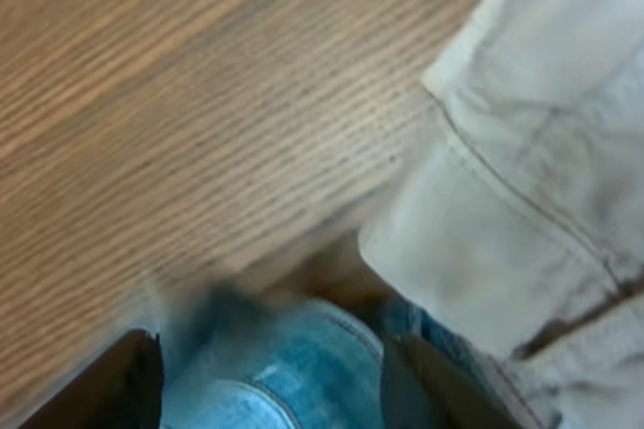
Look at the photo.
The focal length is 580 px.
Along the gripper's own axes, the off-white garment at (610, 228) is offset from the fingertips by 8 cm to the right, 0 cm up and 4 cm forward.
